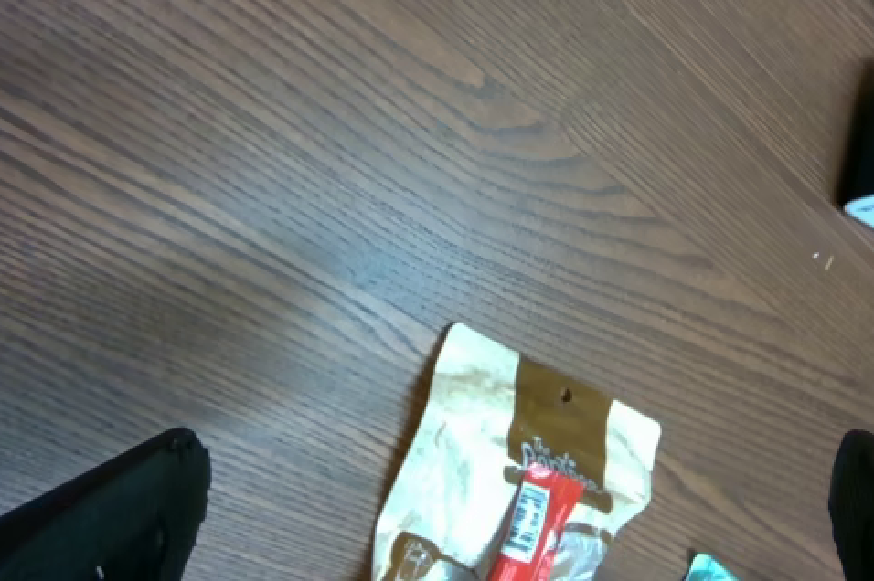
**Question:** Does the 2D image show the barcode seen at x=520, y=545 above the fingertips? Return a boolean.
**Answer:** False

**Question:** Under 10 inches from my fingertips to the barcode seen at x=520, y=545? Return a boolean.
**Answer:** True

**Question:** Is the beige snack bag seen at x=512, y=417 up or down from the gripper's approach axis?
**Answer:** Down

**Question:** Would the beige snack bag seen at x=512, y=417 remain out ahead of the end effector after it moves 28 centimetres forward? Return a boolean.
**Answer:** False

